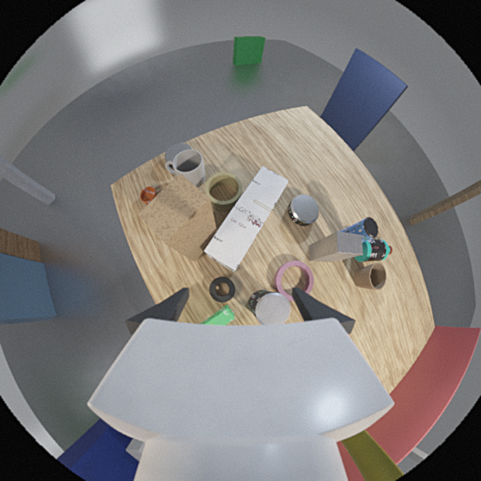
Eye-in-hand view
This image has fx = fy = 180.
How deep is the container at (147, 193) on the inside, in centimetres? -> 1.7 cm
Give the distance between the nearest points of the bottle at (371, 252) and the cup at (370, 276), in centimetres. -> 1.3 cm
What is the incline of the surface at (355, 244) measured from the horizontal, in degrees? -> 0 degrees
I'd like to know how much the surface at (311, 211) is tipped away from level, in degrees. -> 0 degrees
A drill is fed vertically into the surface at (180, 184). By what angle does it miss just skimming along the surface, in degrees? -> 90 degrees
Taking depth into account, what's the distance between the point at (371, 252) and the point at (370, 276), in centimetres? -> 8.6 cm
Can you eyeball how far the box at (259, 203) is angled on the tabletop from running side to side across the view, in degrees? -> 59 degrees
